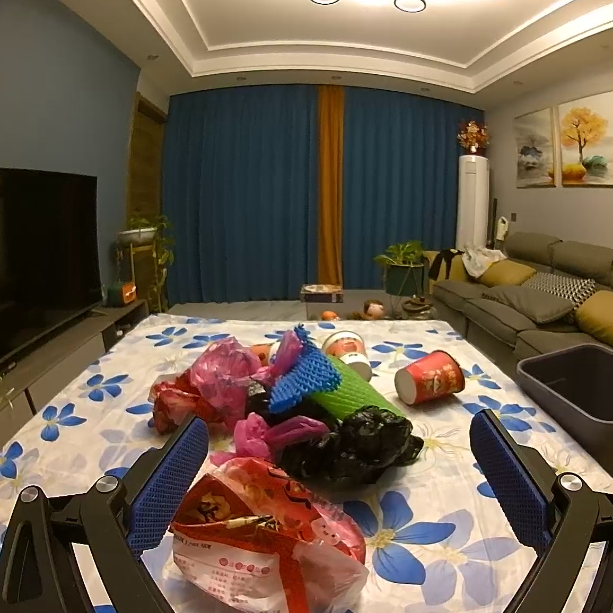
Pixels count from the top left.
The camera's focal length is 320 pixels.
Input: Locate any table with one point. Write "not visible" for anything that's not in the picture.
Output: (449, 562)
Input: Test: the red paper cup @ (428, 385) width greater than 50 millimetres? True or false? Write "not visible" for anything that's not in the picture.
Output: True.
